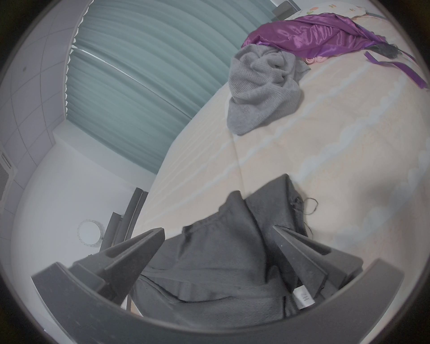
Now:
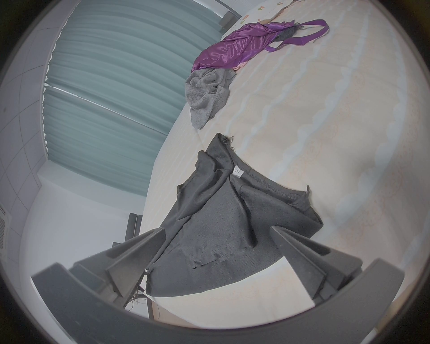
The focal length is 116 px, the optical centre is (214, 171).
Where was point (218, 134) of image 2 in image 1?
[285, 181]
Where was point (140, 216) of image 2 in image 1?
[146, 193]
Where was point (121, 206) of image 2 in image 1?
[129, 179]
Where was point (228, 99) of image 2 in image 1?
[302, 105]
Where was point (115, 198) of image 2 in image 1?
[125, 170]
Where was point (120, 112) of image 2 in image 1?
[145, 84]
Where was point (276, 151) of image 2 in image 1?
out of view
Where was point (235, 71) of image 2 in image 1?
[308, 64]
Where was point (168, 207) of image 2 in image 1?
[170, 226]
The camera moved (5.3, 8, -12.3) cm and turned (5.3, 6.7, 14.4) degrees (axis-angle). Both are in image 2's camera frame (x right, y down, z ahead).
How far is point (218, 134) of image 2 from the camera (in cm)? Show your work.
Same point in image 1: (285, 181)
Lens distortion: too large to triangulate
Estimated depth ≈ 23.3 cm
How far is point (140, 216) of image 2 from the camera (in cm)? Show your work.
Same point in image 1: (146, 193)
Lens distortion: too large to triangulate
Estimated depth ≈ 202.2 cm
